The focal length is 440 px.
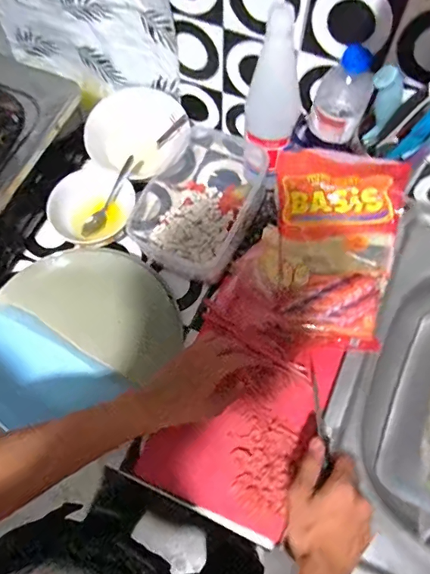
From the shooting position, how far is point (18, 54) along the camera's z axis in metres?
0.740

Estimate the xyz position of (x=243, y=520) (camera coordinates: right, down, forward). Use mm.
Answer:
(33, 269, 501)

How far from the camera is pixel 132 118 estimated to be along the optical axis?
66.9cm

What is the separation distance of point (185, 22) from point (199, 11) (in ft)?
0.086

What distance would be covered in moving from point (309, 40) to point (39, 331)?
0.493 meters

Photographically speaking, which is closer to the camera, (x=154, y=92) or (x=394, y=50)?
(x=394, y=50)

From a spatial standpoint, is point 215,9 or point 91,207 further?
point 91,207

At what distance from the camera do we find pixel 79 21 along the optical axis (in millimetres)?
627

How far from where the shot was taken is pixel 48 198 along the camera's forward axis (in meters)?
0.609

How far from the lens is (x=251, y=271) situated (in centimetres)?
57.5

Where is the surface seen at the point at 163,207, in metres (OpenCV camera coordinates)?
(-0.077, -0.119, 0.663)

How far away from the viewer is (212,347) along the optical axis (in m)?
0.487

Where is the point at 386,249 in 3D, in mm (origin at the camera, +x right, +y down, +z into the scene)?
(210, -46, 534)

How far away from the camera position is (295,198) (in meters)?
0.539

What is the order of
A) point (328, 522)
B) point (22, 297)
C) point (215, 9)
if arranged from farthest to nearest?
1. point (22, 297)
2. point (215, 9)
3. point (328, 522)

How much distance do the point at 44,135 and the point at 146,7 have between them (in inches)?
8.11

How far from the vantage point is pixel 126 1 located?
56.0 cm

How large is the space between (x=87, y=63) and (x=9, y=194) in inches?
11.12

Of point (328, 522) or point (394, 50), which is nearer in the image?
point (328, 522)

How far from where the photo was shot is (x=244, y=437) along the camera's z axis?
1.750ft

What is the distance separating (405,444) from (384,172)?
35.2 centimetres

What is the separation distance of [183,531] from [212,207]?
100.1cm

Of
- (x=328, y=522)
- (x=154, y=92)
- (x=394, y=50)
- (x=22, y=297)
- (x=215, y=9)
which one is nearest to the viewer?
(x=328, y=522)
